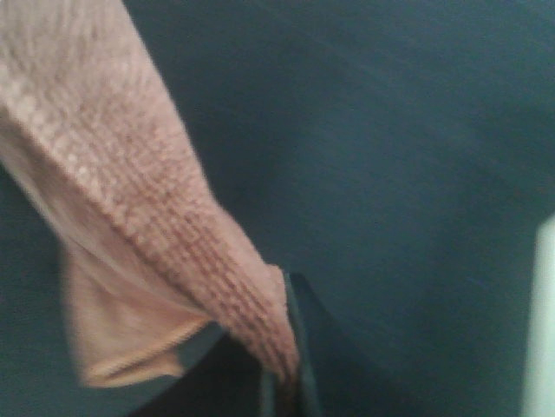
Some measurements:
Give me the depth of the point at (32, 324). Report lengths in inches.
9.0 inches

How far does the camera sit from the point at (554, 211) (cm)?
32.5 centimetres

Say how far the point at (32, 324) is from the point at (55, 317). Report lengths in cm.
1.1 centimetres

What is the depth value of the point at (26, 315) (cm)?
23.0 centimetres

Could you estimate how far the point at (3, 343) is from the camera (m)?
0.223 metres

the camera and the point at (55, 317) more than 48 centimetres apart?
no

